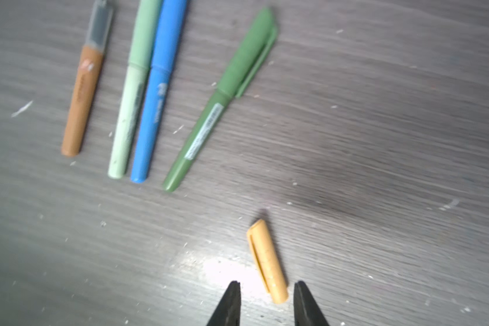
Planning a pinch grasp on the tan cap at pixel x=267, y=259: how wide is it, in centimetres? Around 1.8 cm across.
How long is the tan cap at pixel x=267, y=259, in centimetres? 6.0 cm end to end.
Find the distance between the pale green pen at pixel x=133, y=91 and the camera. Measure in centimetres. I'd say 14.5 cm.
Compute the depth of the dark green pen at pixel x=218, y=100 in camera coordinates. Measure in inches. Maybe 5.4 in.
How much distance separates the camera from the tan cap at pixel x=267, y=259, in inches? The camera is 5.7 in from the tan cap at pixel x=267, y=259.
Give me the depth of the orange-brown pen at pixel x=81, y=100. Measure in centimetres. It's 15.2 cm away.
